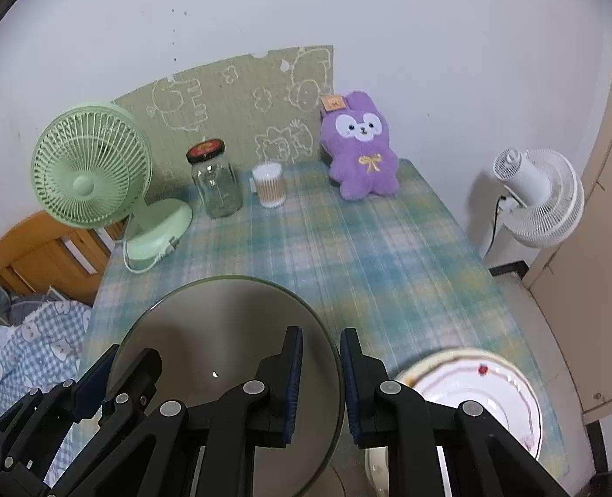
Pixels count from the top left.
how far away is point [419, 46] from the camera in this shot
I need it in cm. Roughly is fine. 41 centimeters.
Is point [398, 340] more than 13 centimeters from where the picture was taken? Yes.
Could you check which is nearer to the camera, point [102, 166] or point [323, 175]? Point [102, 166].
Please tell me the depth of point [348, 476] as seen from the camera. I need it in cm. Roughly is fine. 20 centimeters.
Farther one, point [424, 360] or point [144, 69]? Point [144, 69].
